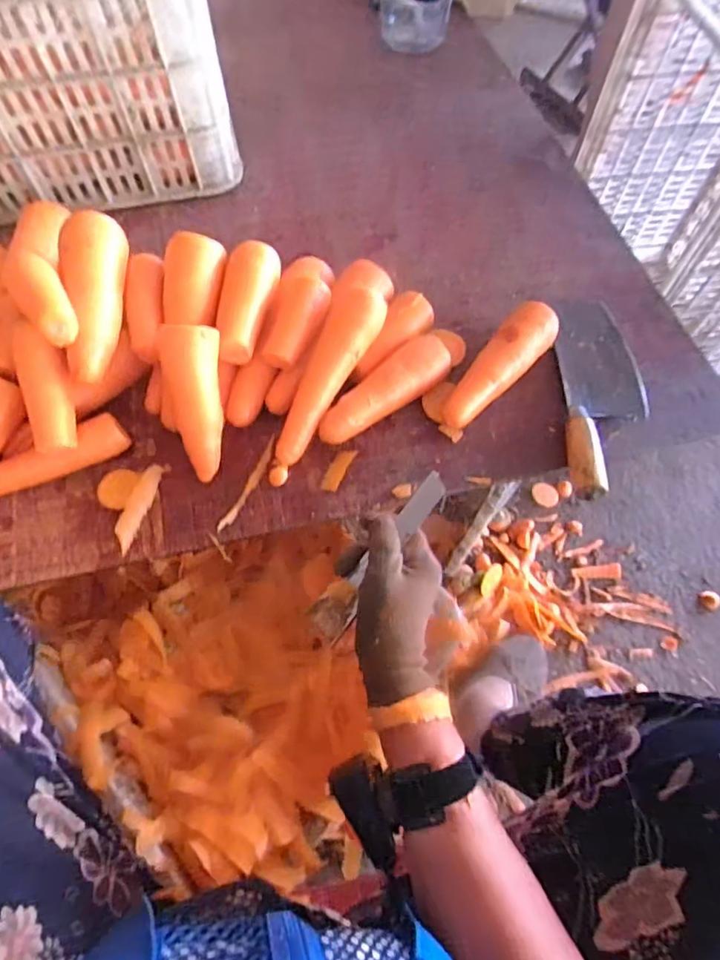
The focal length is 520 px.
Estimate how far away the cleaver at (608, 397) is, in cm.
55.8
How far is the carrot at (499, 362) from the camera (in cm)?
55.3
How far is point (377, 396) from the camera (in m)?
0.518
